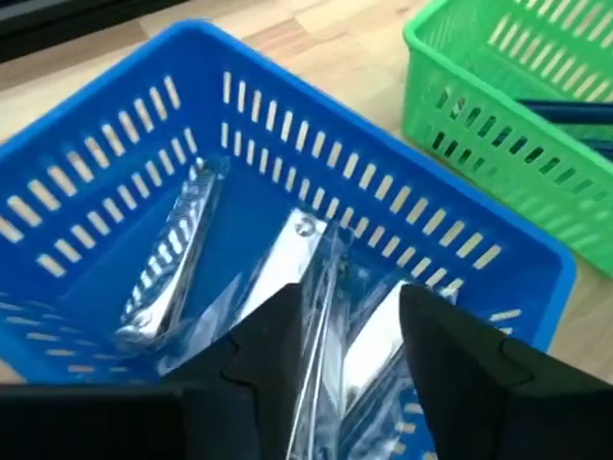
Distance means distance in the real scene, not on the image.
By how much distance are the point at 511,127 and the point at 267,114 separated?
0.09 metres

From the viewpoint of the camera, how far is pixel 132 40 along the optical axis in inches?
8.39

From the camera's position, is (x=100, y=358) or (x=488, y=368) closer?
(x=488, y=368)

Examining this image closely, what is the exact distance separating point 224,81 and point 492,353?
13.0cm

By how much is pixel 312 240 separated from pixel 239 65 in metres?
0.07

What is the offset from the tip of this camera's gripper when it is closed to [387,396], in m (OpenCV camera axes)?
(0.015, 0.036, 0.028)

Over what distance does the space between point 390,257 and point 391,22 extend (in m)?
0.16

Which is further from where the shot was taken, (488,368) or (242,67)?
(242,67)

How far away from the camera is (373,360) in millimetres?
141

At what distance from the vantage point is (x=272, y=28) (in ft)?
0.75

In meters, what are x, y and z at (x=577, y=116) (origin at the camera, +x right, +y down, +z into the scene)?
(0.135, -0.056, 0.202)

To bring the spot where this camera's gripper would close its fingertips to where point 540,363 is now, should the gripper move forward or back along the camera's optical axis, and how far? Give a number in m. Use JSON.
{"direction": "back", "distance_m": 0.046}

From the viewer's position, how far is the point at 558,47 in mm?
216

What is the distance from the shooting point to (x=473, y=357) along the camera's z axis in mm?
65

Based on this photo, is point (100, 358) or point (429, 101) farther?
point (429, 101)

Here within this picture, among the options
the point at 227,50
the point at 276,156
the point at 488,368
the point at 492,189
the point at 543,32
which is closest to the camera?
the point at 488,368

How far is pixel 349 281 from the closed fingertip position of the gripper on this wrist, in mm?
50

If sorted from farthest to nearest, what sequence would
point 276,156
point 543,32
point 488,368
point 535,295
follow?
point 543,32
point 276,156
point 535,295
point 488,368

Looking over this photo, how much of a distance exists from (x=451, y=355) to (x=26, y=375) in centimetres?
9.1

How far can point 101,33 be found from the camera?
0.21 metres

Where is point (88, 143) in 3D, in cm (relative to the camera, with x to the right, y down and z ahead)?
(-7.2, -2.8, 13.7)

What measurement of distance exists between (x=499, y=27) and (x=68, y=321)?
25.7cm

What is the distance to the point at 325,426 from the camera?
0.13m

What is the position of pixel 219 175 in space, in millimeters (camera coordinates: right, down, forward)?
(-37, -23, 175)

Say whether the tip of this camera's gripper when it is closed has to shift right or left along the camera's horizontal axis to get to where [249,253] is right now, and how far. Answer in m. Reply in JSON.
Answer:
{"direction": "left", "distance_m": 0.035}

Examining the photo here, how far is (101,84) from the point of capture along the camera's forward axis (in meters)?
0.13

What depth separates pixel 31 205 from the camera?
127 millimetres
